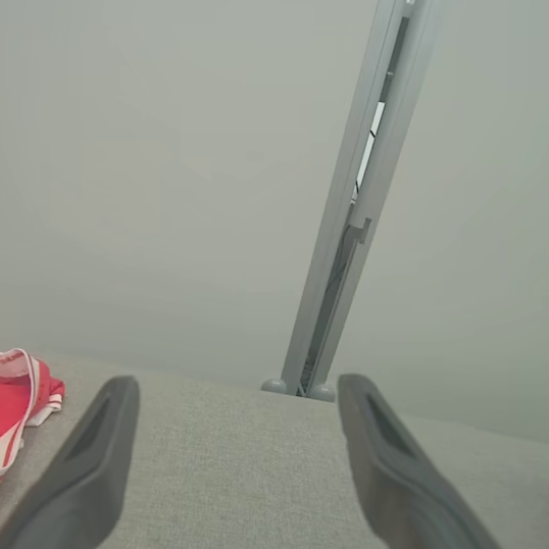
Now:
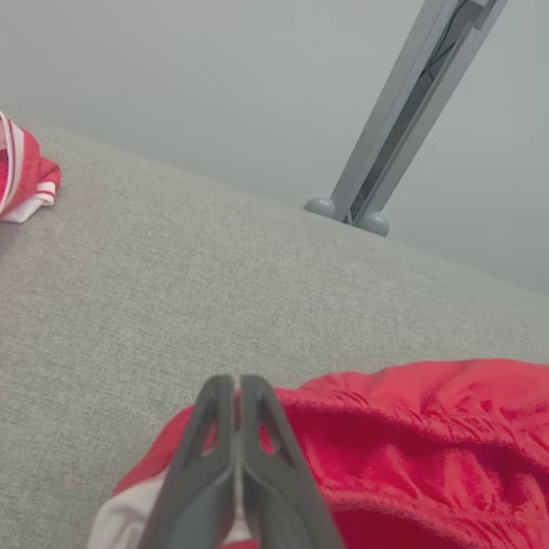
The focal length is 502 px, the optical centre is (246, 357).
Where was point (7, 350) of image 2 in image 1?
hidden
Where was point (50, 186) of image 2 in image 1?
[58, 397]
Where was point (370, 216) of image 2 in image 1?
[317, 388]
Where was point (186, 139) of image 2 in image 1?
[153, 350]
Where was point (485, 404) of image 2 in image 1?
hidden
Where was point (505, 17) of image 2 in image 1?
[380, 234]
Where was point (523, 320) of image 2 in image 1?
[441, 446]
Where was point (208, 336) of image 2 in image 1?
[188, 488]
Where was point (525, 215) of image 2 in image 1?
[441, 368]
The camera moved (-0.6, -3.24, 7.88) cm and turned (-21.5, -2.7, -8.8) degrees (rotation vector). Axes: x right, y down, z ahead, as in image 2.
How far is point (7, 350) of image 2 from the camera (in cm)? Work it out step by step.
Same point in image 1: hidden, so can't triangulate
Depth by eye ~ 19.9 cm
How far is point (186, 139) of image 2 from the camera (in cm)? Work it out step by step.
Same point in image 1: (153, 350)
Lens distortion: small
Corrected for the turn = (153, 350) rotated by (21.5, 2.7, 8.8) degrees = (188, 139)
Disparity in x = 188 - 186 = 2 px, too small to triangulate
Depth by eye ~ 59.9 cm
